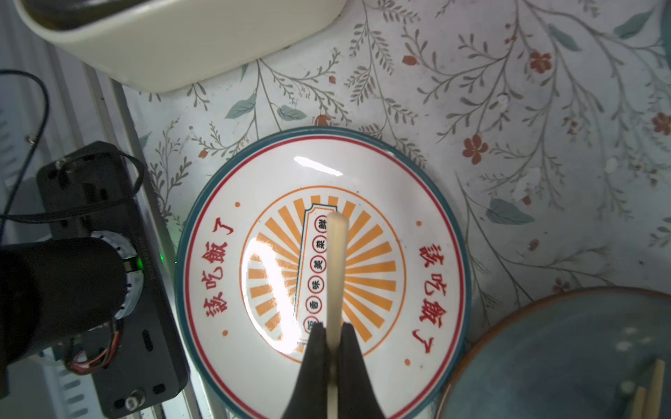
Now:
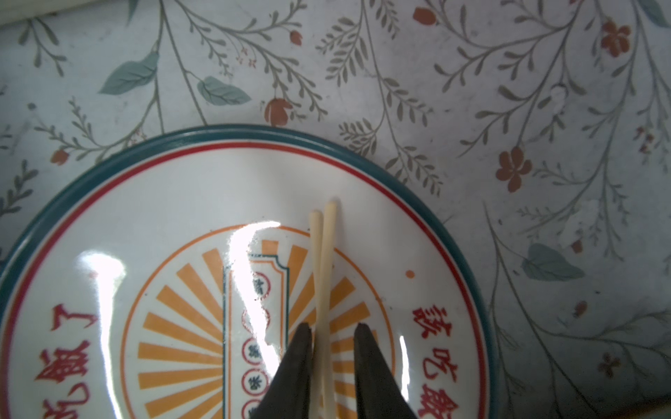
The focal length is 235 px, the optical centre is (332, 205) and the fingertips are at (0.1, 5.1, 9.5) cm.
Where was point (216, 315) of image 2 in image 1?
[297, 239]
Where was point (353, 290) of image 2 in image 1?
[382, 233]
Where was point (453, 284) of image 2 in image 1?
[445, 229]
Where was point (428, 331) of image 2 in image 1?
[428, 262]
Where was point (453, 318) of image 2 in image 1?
[445, 253]
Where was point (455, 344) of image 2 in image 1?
[445, 270]
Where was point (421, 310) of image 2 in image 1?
[425, 248]
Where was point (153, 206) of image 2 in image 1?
[263, 173]
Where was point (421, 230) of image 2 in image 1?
[424, 191]
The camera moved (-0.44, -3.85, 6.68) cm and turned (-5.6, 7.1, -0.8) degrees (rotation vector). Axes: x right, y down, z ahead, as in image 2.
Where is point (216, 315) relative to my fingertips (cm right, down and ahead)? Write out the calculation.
In image 1: (297, 239)
Lens distortion: small
With the camera's turn undone = (297, 239) rotated by (5.6, -7.1, 0.8) degrees = (267, 216)
Shift in y = 216 − 315 = -99 px
Pixels from centre = 216 − 205 = 11 px
Depth = (focal length × move down − pixels from centre × move ahead) ÷ shift = (235 × (-3.85) − 11 × 6.68) ÷ (-99) = (-904.75 − 73.48) ÷ (-99) = -978.23 ÷ (-99) = 9.9 cm
Right of the camera ≈ -4.9 cm
Down from the camera ≈ 4.4 cm
From the fingertips = (right, down, depth) − fingertips = (-4.9, 4.4, 9.9) − (0.1, 5.1, 9.5) = (-5.0, -0.7, 0.4) cm
Would the fingertips close on that exact spot? maybe
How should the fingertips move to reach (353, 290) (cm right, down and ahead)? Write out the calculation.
In image 1: (382, 233)
Lens distortion: small
With the camera's turn undone = (382, 233) rotated by (5.6, -7.1, 0.8) degrees = (352, 210)
Shift in y = 210 − 290 = -80 px
Pixels from centre = 210 − 205 = 5 px
Depth = (focal length × move down − pixels from centre × move ahead) ÷ shift = (235 × (-3.85) − 5 × 6.68) ÷ (-80) = (-904.75 − 33.4) ÷ (-80) = -938.15 ÷ (-80) = 11.7 cm
Right of the camera ≈ 1.1 cm
Down from the camera ≈ 4.0 cm
From the fingertips = (right, down, depth) − fingertips = (1.1, 4.0, 11.7) − (0.1, 5.1, 9.5) = (1.0, -1.1, 2.2) cm
Would the fingertips close on that exact spot? no
